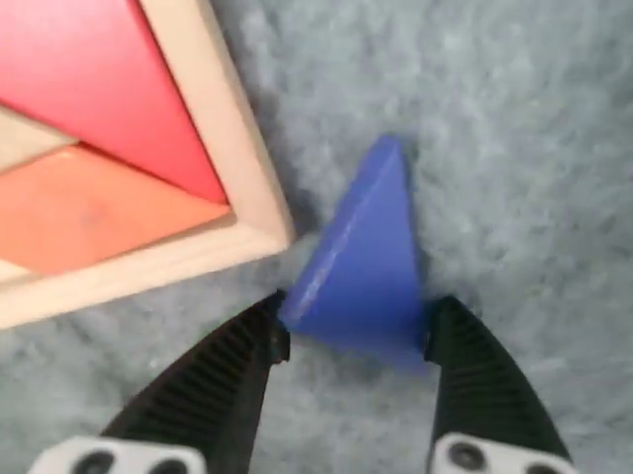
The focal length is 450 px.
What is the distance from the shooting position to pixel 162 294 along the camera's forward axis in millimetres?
120

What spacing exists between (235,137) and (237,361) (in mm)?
48

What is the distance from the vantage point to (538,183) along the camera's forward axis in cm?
10.2

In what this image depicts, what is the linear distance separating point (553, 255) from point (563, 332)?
0.081 feet

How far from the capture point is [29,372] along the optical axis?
0.134 meters

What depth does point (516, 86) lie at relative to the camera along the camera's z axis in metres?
0.093

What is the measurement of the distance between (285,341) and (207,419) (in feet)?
0.111

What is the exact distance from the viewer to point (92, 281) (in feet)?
0.352

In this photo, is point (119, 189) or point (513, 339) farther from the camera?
point (513, 339)

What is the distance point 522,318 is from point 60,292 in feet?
0.384

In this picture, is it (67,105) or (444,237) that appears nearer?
(67,105)

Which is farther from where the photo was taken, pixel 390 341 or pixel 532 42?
pixel 390 341

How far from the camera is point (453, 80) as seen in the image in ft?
0.305

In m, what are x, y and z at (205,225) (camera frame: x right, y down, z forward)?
(-0.024, -0.001, 0.101)

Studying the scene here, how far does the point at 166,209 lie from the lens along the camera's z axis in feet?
0.322

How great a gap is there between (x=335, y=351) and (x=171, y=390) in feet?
0.166

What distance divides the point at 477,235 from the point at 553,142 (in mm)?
26

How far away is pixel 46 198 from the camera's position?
9.7 cm

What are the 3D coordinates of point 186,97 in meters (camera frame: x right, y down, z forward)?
(-0.024, -0.026, 0.087)

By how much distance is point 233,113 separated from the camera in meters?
0.088

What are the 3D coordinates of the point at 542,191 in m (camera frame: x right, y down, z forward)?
(0.053, -0.009, 0.103)
